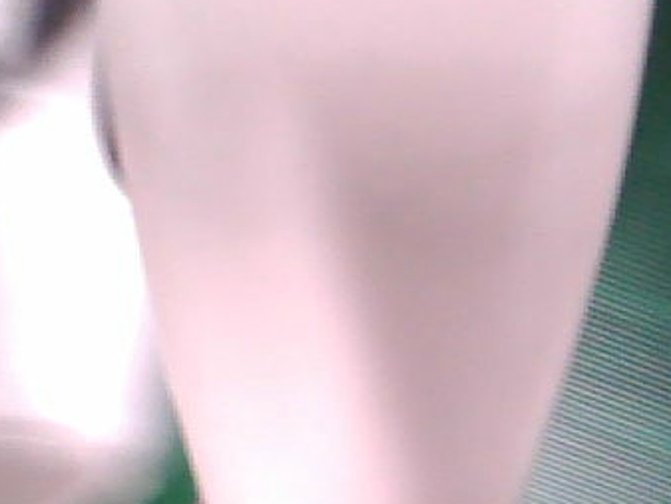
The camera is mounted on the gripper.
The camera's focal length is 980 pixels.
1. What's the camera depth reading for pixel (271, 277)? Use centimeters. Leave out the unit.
8.2
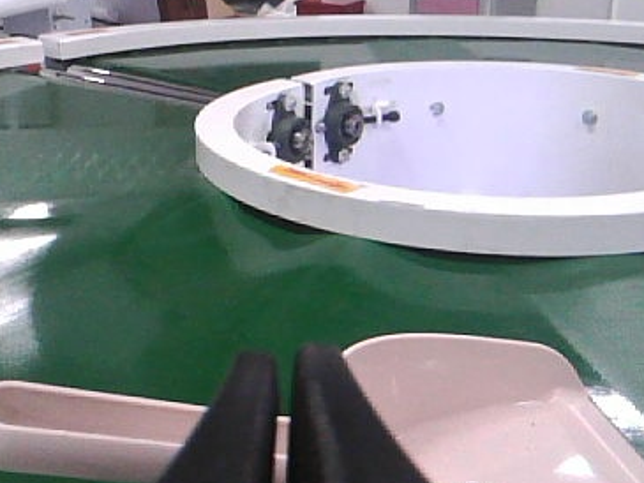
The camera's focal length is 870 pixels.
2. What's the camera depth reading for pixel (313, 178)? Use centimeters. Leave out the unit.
67.9
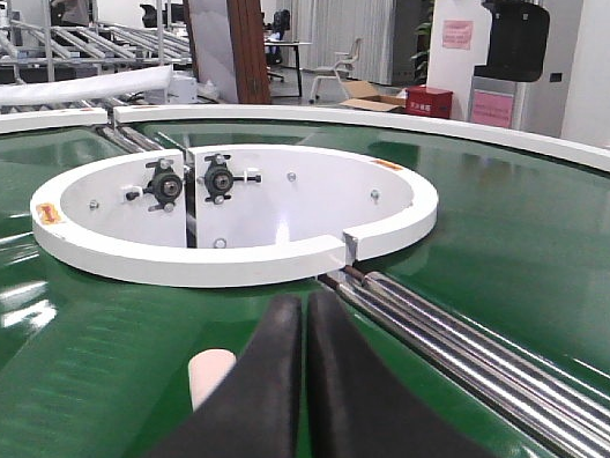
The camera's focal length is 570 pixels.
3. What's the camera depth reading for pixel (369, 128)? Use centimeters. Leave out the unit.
164.2
